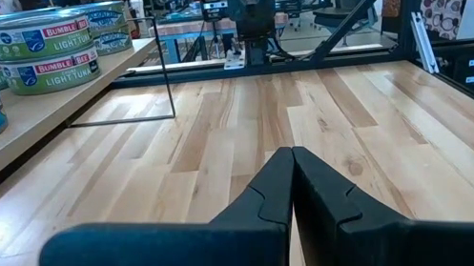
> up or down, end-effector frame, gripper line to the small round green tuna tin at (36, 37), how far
up by 0.9 in
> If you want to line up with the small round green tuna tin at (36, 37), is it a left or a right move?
left
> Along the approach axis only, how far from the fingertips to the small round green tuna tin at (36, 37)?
6.9 in
